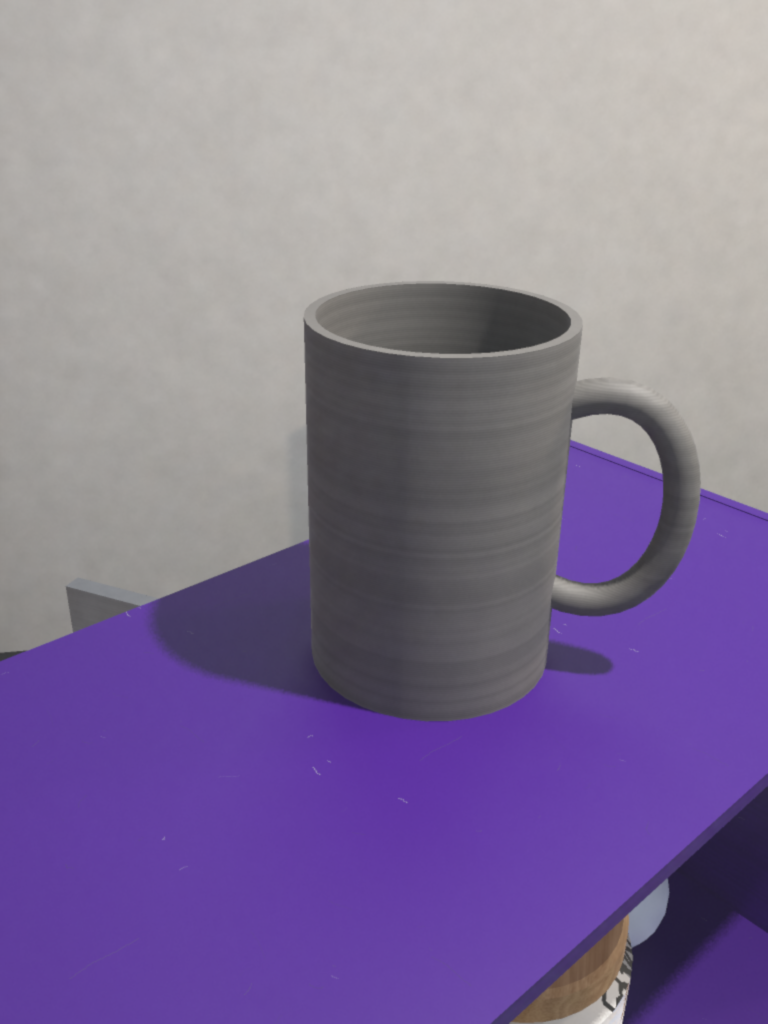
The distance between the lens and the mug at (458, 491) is 0.245 m.
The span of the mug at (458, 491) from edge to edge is 0.107 m.
